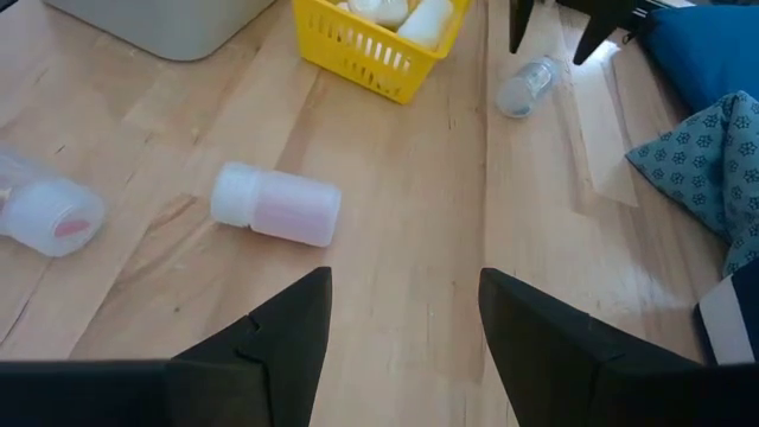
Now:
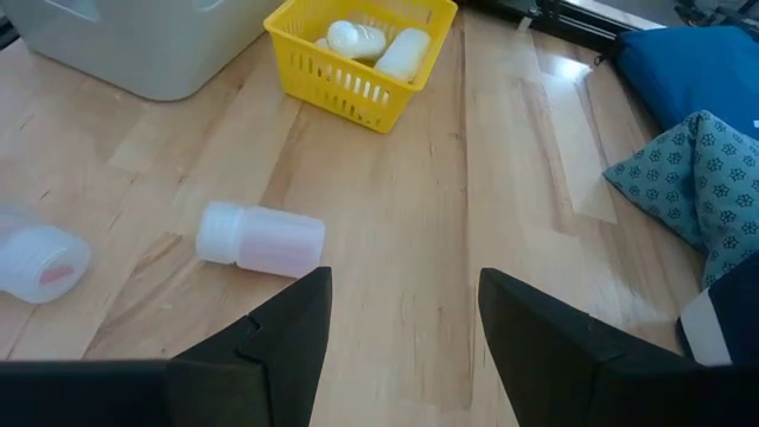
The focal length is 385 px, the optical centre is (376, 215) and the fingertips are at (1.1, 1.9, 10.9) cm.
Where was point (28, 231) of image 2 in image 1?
[44, 184]
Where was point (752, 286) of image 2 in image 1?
out of view
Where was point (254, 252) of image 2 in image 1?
[268, 217]
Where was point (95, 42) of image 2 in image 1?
out of view
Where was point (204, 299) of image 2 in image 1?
[218, 260]
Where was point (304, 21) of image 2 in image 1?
out of view
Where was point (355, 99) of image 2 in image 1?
[374, 66]
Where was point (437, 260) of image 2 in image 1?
[452, 235]
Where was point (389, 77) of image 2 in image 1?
[411, 44]
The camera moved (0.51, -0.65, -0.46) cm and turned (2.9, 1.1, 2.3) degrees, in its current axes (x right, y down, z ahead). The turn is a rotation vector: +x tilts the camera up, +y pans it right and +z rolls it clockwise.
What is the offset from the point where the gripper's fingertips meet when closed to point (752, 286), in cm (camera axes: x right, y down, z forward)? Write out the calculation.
In image 1: out of view, so can't triangulate
Estimated depth ≈ 21.0 cm
Right of the camera ≈ 20.8 cm
Down from the camera ≈ 3.9 cm
From the fingertips = (right, down, depth) − fingertips = (20.8, 3.9, 21.0) − (1.1, 1.9, 10.9) = (19.7, 2.0, 10.1) cm
Would the fingertips close on that exact spot? no
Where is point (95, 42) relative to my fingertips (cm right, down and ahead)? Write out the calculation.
In image 1: out of view, so can't triangulate
Estimated depth ≈ 23.4 cm
Right of the camera ≈ -17.3 cm
Down from the camera ≈ -10.7 cm
From the fingertips = (right, down, depth) − fingertips = (-17.3, -10.7, 23.4) − (1.1, 1.9, 10.9) = (-18.4, -12.6, 12.5) cm
Would the fingertips close on that exact spot? no
